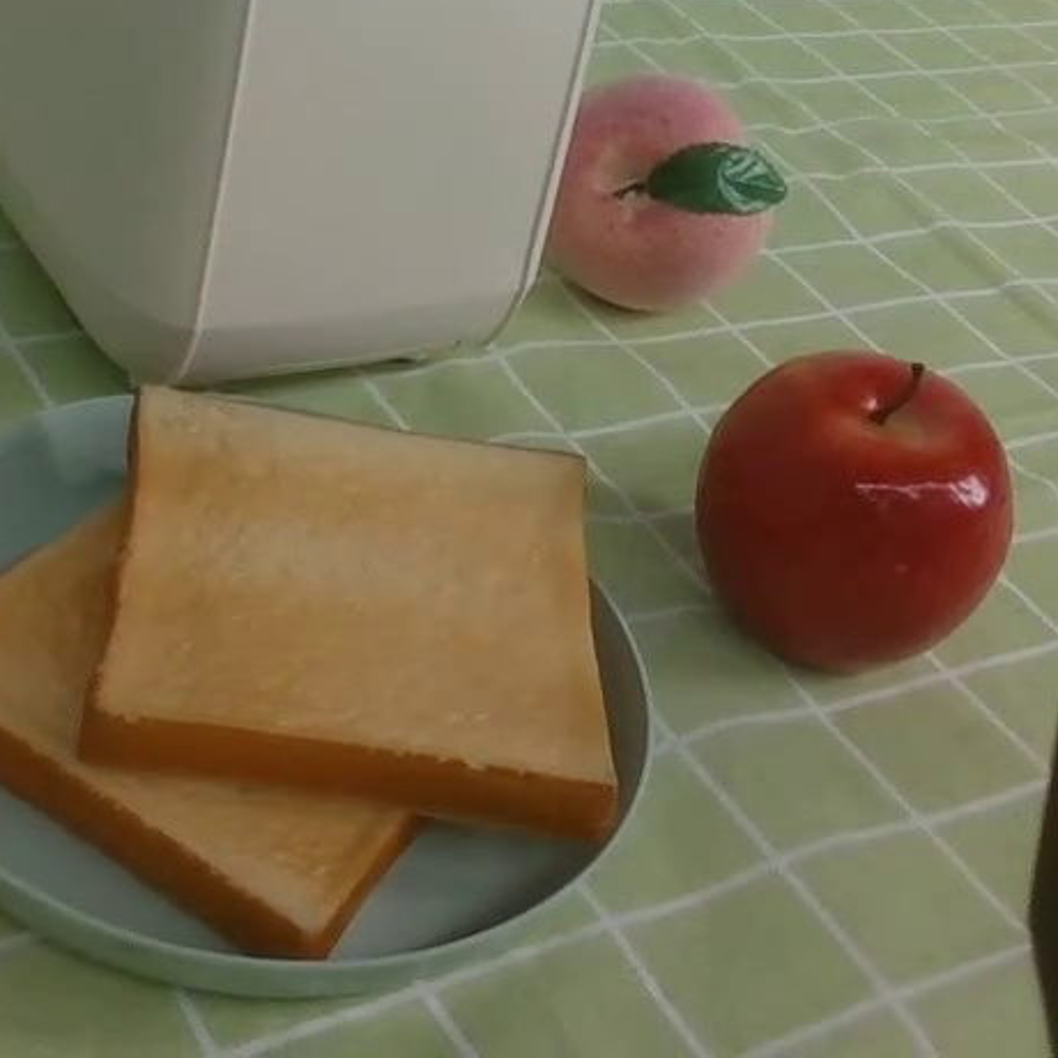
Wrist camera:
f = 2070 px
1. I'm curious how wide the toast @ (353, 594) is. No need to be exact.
109 mm
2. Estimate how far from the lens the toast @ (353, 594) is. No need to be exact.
472 mm
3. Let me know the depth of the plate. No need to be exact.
513 mm
